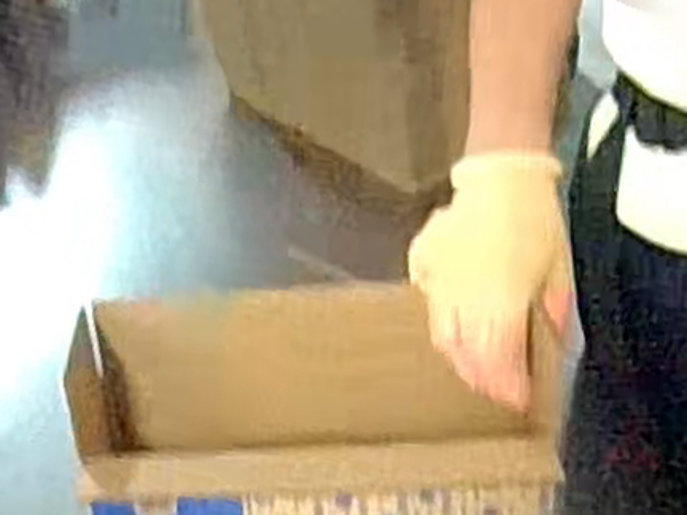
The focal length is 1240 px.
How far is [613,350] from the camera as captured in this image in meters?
0.740

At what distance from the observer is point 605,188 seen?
0.747 metres

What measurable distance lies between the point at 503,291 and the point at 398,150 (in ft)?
1.614

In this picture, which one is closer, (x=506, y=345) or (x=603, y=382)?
(x=506, y=345)

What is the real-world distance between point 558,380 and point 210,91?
90.8cm

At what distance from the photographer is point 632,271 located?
0.723m

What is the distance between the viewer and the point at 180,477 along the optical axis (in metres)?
0.620

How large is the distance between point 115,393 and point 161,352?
0.112ft

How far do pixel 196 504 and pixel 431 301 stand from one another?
0.548 feet

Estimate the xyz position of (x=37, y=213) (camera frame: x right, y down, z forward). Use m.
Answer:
(-0.287, -0.040, 1.208)

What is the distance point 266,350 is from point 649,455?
0.234m

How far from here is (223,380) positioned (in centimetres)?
70.8

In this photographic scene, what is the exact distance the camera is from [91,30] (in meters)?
2.191

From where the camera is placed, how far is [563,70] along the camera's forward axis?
2.503 feet

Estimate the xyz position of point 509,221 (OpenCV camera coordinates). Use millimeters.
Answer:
(91, -19, 673)

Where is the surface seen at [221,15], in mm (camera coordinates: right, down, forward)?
(-125, -253, 1339)

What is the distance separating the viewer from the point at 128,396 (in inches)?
27.92

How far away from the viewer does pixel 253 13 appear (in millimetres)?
1279

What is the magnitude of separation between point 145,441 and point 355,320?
0.137 meters
